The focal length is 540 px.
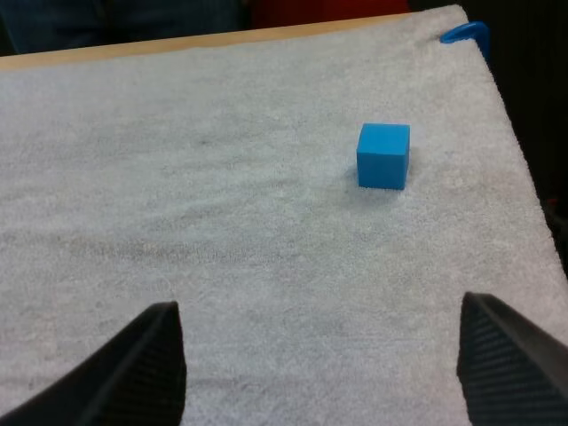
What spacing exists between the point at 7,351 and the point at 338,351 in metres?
0.242

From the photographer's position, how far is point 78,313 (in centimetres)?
41.4

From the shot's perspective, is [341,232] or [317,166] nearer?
[341,232]

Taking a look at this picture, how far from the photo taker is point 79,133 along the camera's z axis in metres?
0.585

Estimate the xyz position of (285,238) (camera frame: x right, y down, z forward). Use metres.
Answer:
(-0.004, 0.014, 0.441)

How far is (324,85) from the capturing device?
23.32 inches

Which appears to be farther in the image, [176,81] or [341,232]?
[176,81]

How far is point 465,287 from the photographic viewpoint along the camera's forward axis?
38.6 centimetres

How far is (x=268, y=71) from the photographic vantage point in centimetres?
62.7

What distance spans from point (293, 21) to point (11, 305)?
2.437 ft

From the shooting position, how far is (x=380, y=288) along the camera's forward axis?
1.294 ft

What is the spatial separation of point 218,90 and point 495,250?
35.6 cm

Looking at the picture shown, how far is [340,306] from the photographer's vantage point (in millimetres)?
388

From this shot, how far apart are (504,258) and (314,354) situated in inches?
6.20

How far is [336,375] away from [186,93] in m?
0.391

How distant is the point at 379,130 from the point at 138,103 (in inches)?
11.68

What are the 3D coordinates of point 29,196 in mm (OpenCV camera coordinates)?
(-249, -24, 521)

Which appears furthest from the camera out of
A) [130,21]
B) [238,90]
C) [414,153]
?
[130,21]

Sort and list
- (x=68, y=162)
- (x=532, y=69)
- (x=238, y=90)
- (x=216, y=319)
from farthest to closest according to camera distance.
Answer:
(x=532, y=69)
(x=238, y=90)
(x=68, y=162)
(x=216, y=319)

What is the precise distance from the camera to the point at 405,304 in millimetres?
382

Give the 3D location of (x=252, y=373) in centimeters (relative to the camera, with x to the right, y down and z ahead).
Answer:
(-2.5, 10.1, 36.0)

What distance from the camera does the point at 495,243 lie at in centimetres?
41.0

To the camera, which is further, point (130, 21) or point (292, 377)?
point (130, 21)
